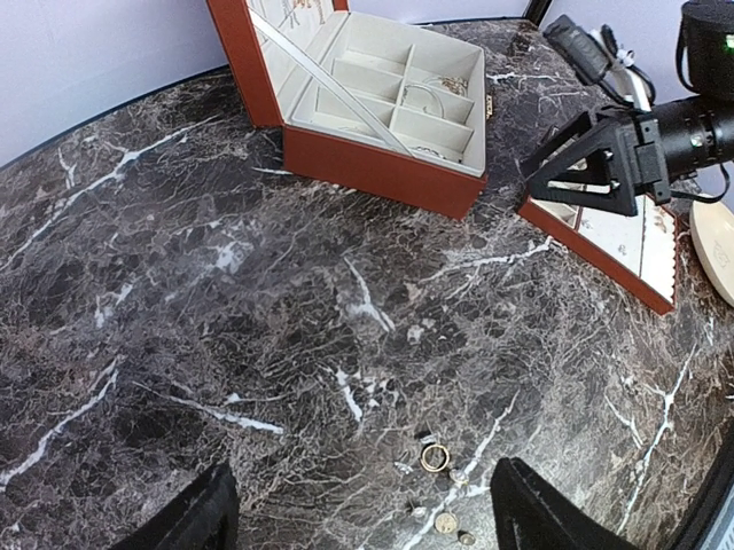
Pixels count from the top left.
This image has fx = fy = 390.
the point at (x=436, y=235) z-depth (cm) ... 34.4
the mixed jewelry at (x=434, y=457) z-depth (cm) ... 26.0
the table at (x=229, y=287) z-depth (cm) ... 29.4
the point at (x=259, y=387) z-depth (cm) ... 26.5
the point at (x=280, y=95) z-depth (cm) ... 28.3
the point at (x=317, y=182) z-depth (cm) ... 35.0
